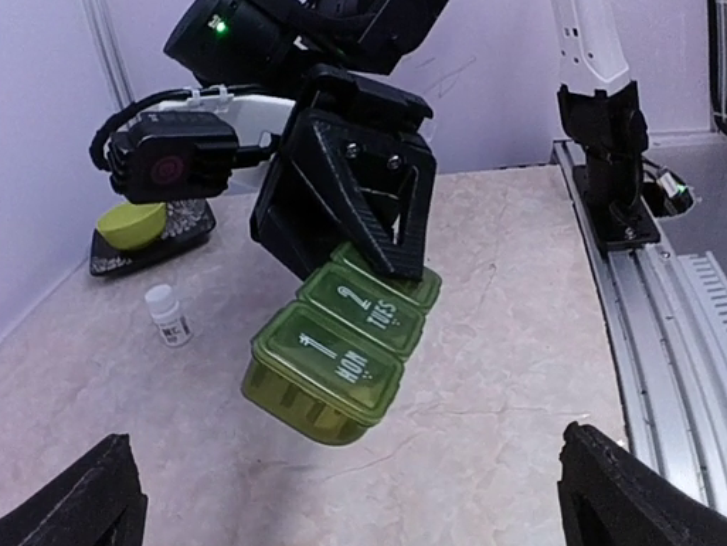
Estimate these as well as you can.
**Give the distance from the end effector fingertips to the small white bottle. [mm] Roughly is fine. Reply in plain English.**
Close to 411 millimetres.

